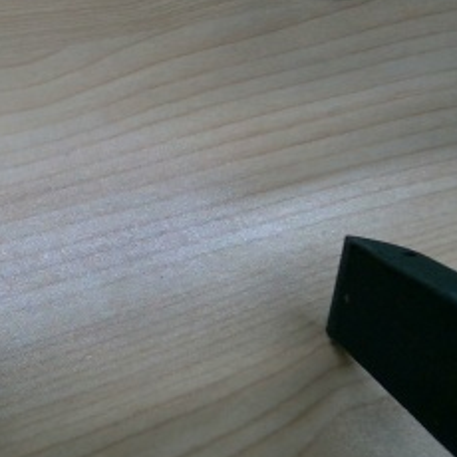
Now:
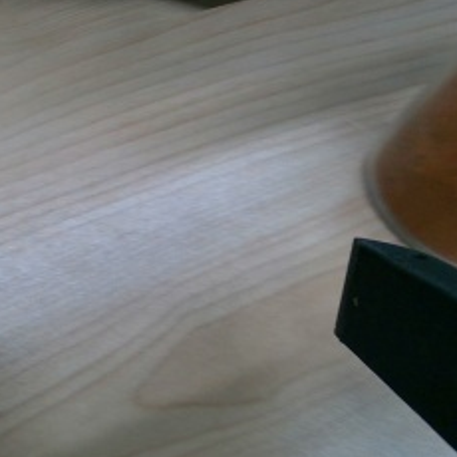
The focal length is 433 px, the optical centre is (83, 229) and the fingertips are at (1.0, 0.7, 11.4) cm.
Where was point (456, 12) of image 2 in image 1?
out of view
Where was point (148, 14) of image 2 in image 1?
[281, 0]
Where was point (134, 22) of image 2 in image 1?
[264, 8]
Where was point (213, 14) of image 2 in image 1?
[363, 4]
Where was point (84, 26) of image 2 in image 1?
[204, 10]
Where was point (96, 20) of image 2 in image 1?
[219, 4]
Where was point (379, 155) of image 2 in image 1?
out of view
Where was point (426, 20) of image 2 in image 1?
out of view
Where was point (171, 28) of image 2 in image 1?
[311, 18]
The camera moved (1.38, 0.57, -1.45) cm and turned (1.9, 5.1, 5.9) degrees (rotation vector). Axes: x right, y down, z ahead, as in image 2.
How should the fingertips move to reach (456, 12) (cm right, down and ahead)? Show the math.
Match in image 1: out of view, so can't triangulate
Depth ≈ 12.3 cm
Right of the camera = (x - centre x) × depth / focal length = (456 - 83) × 12.3 / 433 = 10.6 cm
Down from the camera = (y - centre y) × depth / focal length = (12 - 229) × 12.3 / 433 = -6.2 cm
From the fingertips = (right, down, depth) - fingertips = (10.6, -6.2, 12.3) - (1.0, 0.7, 11.4) = (9.6, -6.9, 0.9) cm
Would the fingertips close on that exact spot? no
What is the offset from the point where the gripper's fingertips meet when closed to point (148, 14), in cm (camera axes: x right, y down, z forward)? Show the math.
Match in image 1: (281, 0)
Lens distortion: small
Without the rotation = (281, 0) rotated by (-1.9, -5.1, -5.9) degrees = (211, 9)
Parallax in x = 211 - 148 = 63 px
Pixels from centre = 211 - 83 = 128 px
Depth = (focal length × move right - pixels from centre × move ahead) / parallax = (433 × 1.38 - 128 × (-1.45)) / 63 = (597.54 - (-185.6)) / 63 = 783.14 / 63 = 12.4 cm
Right of the camera = (x - centre x) × depth / focal length = (148 - 83) × 12.4 / 433 = 1.9 cm
Down from the camera = (y - centre y) × depth / focal length = (14 - 229) × 12.4 / 433 = -6.2 cm
From the fingertips = (right, down, depth) - fingertips = (1.9, -6.2, 12.4) - (1.0, 0.7, 11.4) = (0.9, -6.9, 1.0) cm
Would the fingertips close on that exact spot? no
